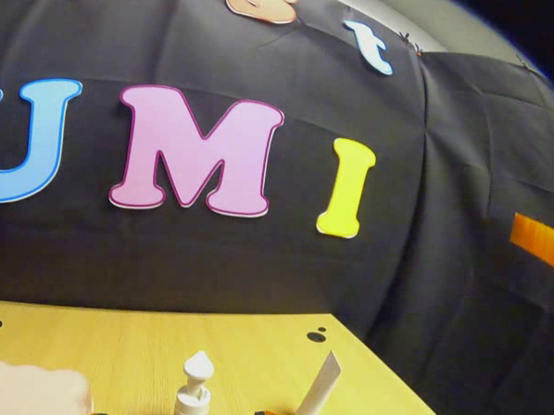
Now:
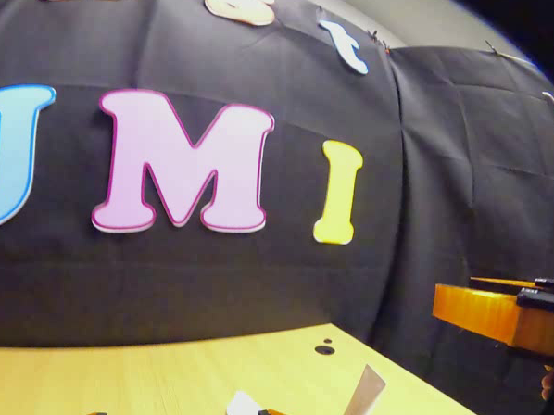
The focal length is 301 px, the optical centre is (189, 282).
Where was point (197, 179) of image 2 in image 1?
[205, 167]
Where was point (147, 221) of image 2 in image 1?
[157, 201]
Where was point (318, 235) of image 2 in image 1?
[321, 227]
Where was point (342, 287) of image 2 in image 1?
[343, 279]
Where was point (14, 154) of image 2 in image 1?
[45, 137]
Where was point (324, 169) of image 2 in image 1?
[333, 165]
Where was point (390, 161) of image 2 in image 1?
[408, 163]
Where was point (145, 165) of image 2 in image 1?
[158, 152]
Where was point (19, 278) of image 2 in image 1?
[44, 244]
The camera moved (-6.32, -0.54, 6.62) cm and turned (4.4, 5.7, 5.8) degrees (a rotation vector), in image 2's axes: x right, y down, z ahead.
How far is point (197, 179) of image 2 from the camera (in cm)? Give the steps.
Same point in image 1: (205, 167)
Lens distortion: too large to triangulate
Depth by eye ≈ 53.1 cm
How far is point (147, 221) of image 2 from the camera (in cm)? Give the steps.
Same point in image 1: (157, 201)
Lens distortion: too large to triangulate
Depth by eye ≈ 53.8 cm
